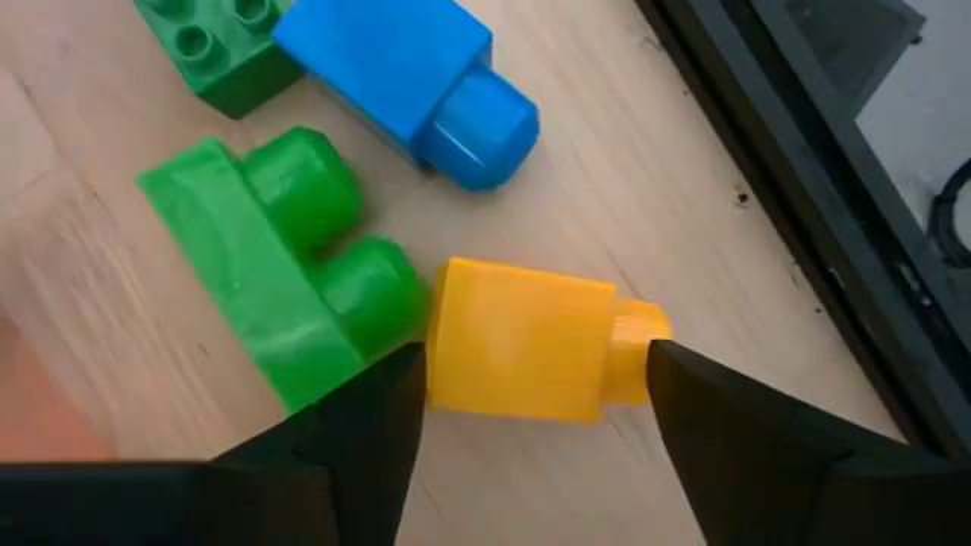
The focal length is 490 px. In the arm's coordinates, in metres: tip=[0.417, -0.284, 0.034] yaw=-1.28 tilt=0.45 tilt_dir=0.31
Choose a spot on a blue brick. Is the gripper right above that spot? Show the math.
Blue brick: at (410, 76)
Spot straight below the gripper: (535, 358)
Gap right in the picture ≈ -0.027 m
Gap up in the picture ≈ 0.059 m
Picture right, in the arm's axes = (cos(yaw), sin(yaw)) = (cos(-1.28), sin(-1.28)) = (0.287, -0.958)
Picture up, in the arm's axes = (-sin(yaw), cos(yaw)) = (0.958, 0.287)
Move = gap right × picture right + gap up × picture up = -0.027 × (0.287, -0.958) + 0.059 × (0.958, 0.287) = (0.049, 0.043) m
Goal = tip + move = (0.417, -0.284) + (0.049, 0.043) = (0.466, -0.241) m
Distance to move = √(0.049² + 0.043²) = 0.065 m
Lined up (within 0.02 m)? 0.065 ≥ 0.02, so no
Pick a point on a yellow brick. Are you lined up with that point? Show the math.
Yellow brick: at (522, 342)
Spot straight below the gripper: (535, 358)
Gap right in the picture ≈ -0.003 m
Gap up in the picture ≈ 0.004 m
Picture right, in the arm's axes = (cos(yaw), sin(yaw)) = (cos(-1.28), sin(-1.28)) = (0.287, -0.958)
Picture up, in the arm's axes = (-sin(yaw), cos(yaw)) = (0.958, 0.287)
Move = gap right × picture right + gap up × picture up = -0.003 × (0.287, -0.958) + 0.004 × (0.958, 0.287) = (0.003, 0.004) m
Goal = tip + move = (0.417, -0.284) + (0.003, 0.004) = (0.420, -0.280) m
Distance to move = √(0.003² + 0.004²) = 0.005 m
Lined up (within 0.02 m)? 0.005 < 0.02, so yes
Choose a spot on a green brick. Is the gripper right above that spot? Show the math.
Green brick: at (281, 260)
Spot straight below the gripper: (535, 358)
Gap right in the picture ≈ -0.053 m
Gap up in the picture ≈ 0.020 m
Picture right, in the arm's axes = (cos(yaw), sin(yaw)) = (cos(-1.28), sin(-1.28)) = (0.287, -0.958)
Picture up, in the arm's axes = (-sin(yaw), cos(yaw)) = (0.958, 0.287)
Move = gap right × picture right + gap up × picture up = -0.053 × (0.287, -0.958) + 0.020 × (0.958, 0.287) = (0.004, 0.057) m
Goal = tip + move = (0.417, -0.284) + (0.004, 0.057) = (0.421, -0.227) m
Distance to move = √(0.004² + 0.057²) = 0.057 m
Lined up (within 0.02 m)? 0.057 ≥ 0.02, so no
